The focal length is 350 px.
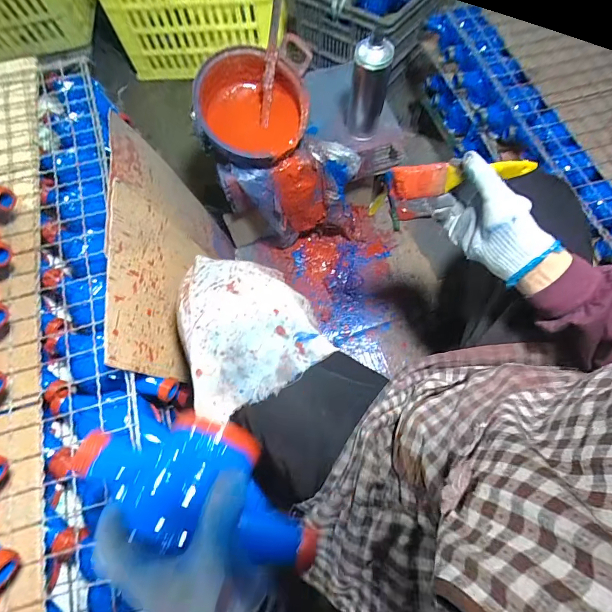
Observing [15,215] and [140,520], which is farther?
[15,215]

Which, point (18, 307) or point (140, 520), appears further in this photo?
point (18, 307)

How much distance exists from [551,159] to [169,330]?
0.731 metres

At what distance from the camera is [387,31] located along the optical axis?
0.971 m

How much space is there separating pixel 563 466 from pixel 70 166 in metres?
0.728

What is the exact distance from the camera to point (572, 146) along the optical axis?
26.11 inches

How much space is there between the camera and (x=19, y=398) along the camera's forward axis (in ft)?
1.407

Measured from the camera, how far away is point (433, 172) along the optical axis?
0.412m

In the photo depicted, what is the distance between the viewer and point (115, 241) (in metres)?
0.452

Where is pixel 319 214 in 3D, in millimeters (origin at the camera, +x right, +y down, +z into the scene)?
(30, -209, 801)

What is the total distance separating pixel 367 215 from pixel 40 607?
0.931 metres

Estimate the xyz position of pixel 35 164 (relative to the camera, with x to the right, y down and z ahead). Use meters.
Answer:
(-0.435, -0.229, 0.567)

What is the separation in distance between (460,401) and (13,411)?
0.529m

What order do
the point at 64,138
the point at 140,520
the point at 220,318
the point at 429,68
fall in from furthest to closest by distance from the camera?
the point at 429,68 → the point at 64,138 → the point at 220,318 → the point at 140,520

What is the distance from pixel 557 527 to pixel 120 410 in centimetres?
45.5

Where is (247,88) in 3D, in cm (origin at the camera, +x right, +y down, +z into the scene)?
(-11.4, -42.4, 68.7)

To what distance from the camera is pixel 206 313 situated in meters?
0.408

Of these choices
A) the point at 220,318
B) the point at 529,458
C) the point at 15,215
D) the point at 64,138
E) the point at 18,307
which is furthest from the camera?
the point at 64,138

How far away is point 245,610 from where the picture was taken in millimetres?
210

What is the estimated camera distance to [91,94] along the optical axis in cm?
61.0

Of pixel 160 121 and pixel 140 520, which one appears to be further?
pixel 160 121

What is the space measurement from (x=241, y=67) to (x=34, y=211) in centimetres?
43.6

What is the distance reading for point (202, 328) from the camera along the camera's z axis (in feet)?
1.326
